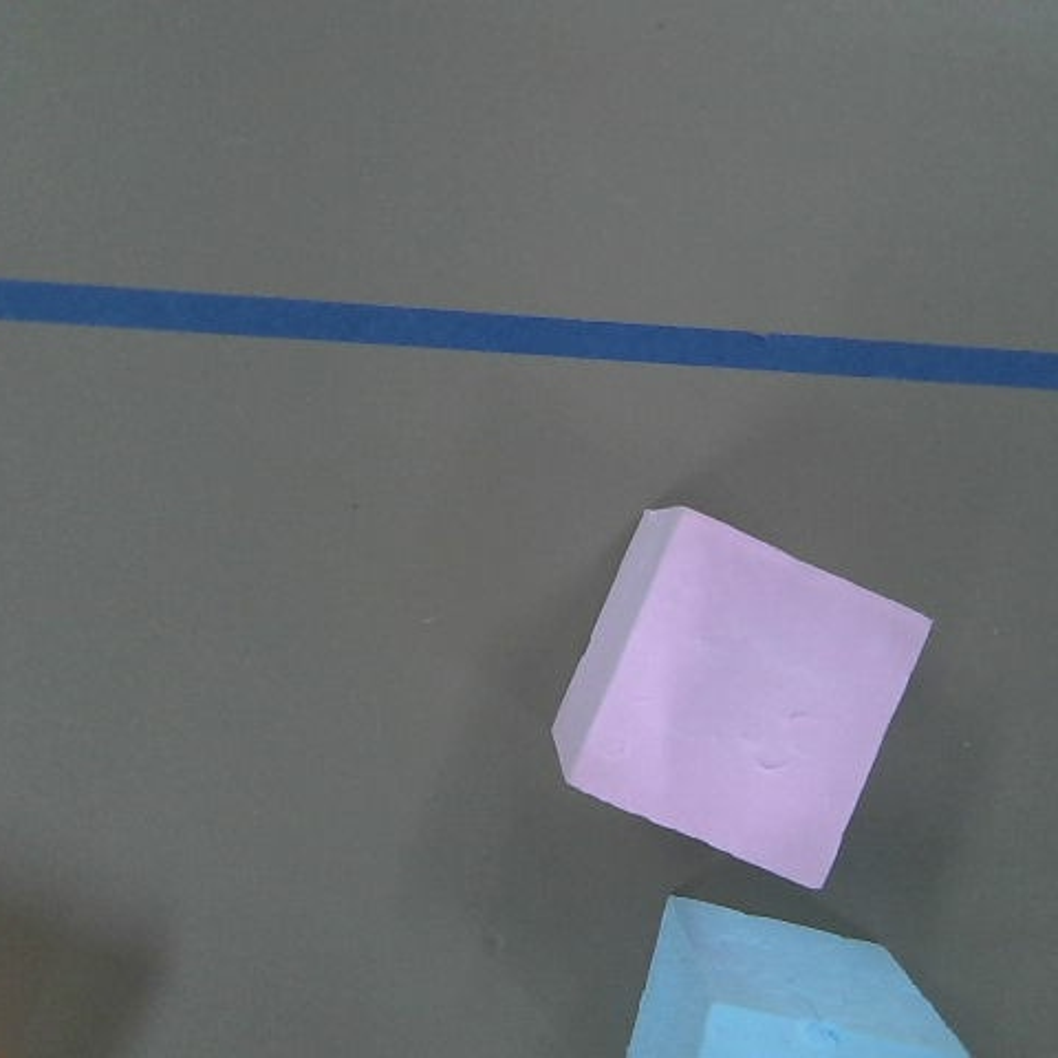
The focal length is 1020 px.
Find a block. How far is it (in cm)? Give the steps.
Location: (741, 677)
Edges: (677, 829), (793, 558)
Span in the image = sqrt((793 - 677)**2 + (829 - 558)**2) = 295 px
Physical span ~ 6.2 cm
Depth = focal length * physical span / span in the image = 1020 * 6.2 / 295 = 21.4 cm
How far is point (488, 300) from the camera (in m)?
0.265
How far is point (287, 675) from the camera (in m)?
0.263
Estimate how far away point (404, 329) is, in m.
0.263
